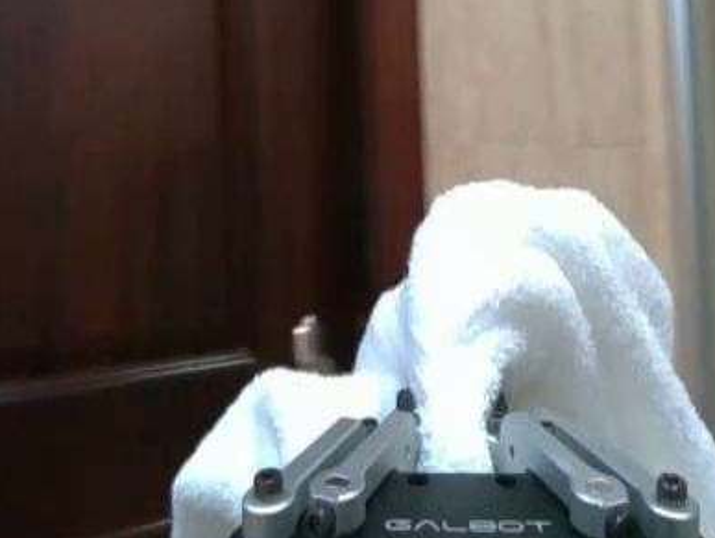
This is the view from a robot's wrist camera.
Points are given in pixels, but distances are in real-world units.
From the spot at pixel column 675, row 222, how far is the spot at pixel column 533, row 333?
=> approximately 94.1 cm
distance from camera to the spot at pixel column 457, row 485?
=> approximately 14.6 cm
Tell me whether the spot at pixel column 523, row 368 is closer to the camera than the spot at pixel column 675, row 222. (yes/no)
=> yes
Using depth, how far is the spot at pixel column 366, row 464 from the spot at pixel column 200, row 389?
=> approximately 69.3 cm
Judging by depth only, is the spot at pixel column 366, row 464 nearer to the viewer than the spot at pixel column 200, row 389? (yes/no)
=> yes
